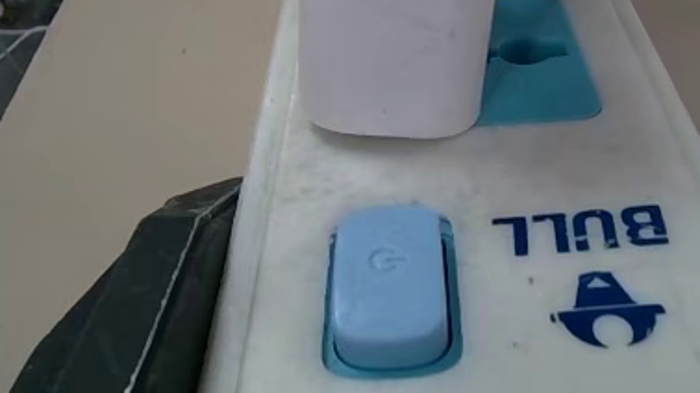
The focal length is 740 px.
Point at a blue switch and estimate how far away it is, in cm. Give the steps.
Location: (389, 301)
Edge pixels: (330, 287), (445, 287)
Size in the image = 445 - 330 = 115 px
Real size ≈ 1.1 cm
Depth = focal length · real size / size in the image = 740 · 1.1 / 115 = 7.1 cm
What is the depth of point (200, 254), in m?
0.075
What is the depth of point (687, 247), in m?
0.075
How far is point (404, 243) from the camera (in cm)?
7.4
